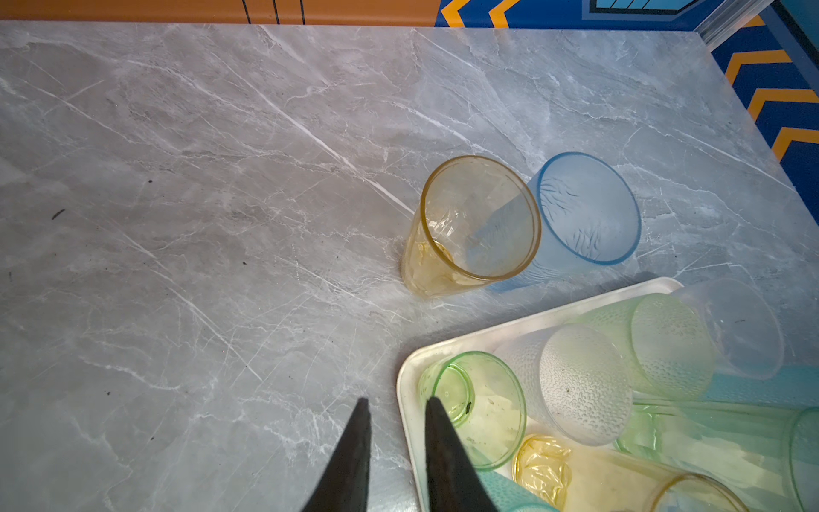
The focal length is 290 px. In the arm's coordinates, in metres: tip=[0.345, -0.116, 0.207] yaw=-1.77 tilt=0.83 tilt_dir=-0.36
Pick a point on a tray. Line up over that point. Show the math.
Tray: pixel (484, 340)
Going straight down, the gripper lands at: (360, 381)
Offset right in the image: about 0.127 m
Offset up in the image: about 0.036 m
Image right, in the arm's axes = (cos(yaw), sin(yaw)) = (cos(-1.77), sin(-1.77)) = (-0.198, -0.980)
Image up, in the arm's axes = (-sin(yaw), cos(yaw)) = (0.980, -0.198)
Move = offset right * image right + offset up * image up = 0.127 * (-0.198, -0.980) + 0.036 * (0.980, -0.198) = (0.010, -0.132) m
Goal = tip + move = (0.345, -0.116) + (0.010, -0.132) = (0.355, -0.248) m
Distance to move = sqrt(0.010^2 + (-0.132)^2) = 0.132 m
Lined up to begin with (within 0.02 m)? 0.132 >= 0.02, so no
